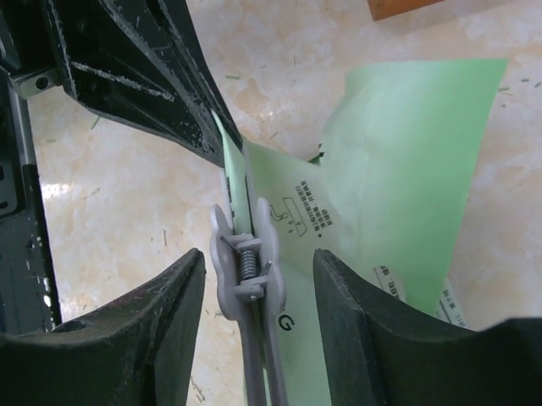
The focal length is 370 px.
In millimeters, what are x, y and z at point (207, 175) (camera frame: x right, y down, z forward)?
(-61, -26, 349)

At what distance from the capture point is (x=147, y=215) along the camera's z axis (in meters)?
0.357

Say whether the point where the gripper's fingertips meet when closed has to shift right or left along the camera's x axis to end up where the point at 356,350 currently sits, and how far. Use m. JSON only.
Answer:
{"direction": "right", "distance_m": 0.023}

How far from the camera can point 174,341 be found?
0.097 meters

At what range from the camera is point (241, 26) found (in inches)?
14.08

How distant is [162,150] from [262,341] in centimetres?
27.7

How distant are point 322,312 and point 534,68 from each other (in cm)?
30.3

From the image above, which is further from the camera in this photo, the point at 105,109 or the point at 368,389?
the point at 105,109

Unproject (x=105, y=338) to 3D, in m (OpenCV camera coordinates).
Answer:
(-0.028, 0.023, 0.061)

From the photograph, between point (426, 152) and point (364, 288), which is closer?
point (364, 288)

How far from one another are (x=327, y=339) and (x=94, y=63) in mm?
151

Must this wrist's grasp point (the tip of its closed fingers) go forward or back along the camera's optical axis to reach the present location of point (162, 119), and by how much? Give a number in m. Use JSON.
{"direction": "forward", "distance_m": 0.025}

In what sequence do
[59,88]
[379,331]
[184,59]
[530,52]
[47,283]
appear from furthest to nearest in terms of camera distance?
[59,88] → [47,283] → [530,52] → [184,59] → [379,331]

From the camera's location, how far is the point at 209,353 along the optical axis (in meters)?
0.330

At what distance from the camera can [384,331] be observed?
6.7 cm

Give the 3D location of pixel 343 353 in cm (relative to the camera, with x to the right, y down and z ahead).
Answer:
(1.9, 4.0, 9.6)

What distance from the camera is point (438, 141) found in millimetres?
164

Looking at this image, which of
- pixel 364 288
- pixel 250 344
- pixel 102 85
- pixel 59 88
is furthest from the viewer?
pixel 59 88

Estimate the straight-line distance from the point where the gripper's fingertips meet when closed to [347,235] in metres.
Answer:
0.060

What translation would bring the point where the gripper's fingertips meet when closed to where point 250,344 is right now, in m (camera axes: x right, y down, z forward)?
(-0.003, 0.026, -0.026)

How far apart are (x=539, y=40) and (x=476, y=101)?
21.3cm

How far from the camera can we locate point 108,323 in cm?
7.5

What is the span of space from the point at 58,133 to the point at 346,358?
15.83 inches

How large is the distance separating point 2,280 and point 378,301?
0.425 m

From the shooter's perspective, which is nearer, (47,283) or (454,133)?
(454,133)

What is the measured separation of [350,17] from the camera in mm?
336

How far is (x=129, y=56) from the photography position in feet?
0.524
